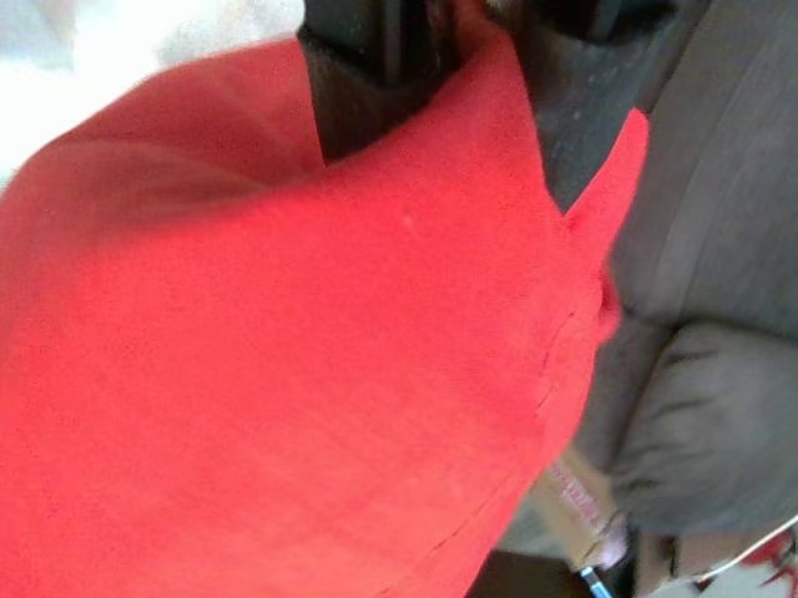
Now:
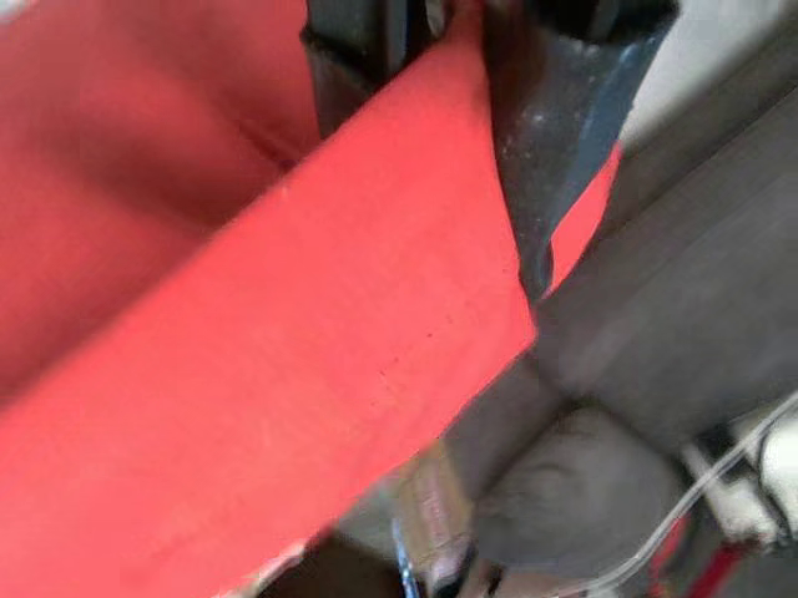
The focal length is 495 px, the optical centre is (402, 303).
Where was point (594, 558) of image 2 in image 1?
[776, 490]
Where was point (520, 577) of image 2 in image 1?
[695, 541]
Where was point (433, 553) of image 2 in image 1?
[597, 542]
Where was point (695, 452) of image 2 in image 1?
out of view
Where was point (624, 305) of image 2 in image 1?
[681, 199]
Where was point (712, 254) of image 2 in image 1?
[760, 96]
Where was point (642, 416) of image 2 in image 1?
[761, 310]
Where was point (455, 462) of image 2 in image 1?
[572, 439]
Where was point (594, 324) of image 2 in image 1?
[657, 233]
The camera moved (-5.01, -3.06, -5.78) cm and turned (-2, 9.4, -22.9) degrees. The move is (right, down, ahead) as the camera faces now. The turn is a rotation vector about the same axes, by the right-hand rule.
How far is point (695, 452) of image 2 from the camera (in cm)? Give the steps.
In image 1: out of view, so can't triangulate
Estimated depth ≈ 89.1 cm
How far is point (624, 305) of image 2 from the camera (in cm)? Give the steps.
In image 1: (681, 199)
Lens distortion: small
Without the rotation = (681, 199) rotated by (2, -9.4, 22.9) degrees = (605, 283)
Parallax in y = 283 − 305 = -22 px
Pixels from centre = 283 − 303 = -20 px
Depth = (focal length × move down − pixels from centre × move ahead) / parallax = (495 × (-3.06) − (-20) × (-5.78)) / (-22) = (-1514.7 − 115.6) / (-22) = -1630.3 / (-22) = 74.1 cm
